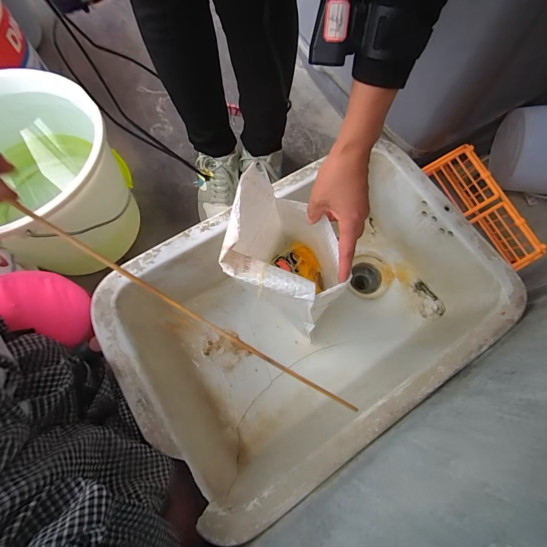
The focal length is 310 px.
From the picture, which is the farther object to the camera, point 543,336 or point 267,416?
point 267,416

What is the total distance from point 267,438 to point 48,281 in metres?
0.42

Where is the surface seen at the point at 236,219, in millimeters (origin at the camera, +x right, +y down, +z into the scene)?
(-40, -61, 347)

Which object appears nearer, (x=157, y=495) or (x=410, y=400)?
(x=157, y=495)

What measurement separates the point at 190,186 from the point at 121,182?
18.7 centimetres

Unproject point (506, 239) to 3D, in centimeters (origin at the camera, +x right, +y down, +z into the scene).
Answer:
(46.0, -6.8, 59.8)

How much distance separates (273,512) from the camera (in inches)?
15.04

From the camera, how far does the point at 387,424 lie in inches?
16.37

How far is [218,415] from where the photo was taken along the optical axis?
555 millimetres

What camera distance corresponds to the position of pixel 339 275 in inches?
14.94

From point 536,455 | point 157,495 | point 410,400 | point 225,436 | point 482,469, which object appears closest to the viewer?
point 536,455

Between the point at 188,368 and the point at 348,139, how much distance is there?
470 mm

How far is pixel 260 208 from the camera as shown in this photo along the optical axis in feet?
1.29

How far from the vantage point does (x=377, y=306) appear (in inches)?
25.40

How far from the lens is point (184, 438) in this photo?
16.54 inches

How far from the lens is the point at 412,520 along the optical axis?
0.24 metres

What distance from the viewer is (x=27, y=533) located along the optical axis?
257 mm

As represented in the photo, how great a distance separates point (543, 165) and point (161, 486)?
2.795 feet

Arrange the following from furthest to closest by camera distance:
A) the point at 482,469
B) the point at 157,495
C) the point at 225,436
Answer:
the point at 225,436 → the point at 157,495 → the point at 482,469

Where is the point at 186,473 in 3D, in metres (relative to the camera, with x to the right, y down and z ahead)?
(-0.118, 0.272, 0.428)

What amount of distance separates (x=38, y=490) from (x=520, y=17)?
782 mm

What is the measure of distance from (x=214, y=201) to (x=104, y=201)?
21.3 cm

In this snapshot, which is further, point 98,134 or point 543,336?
point 98,134
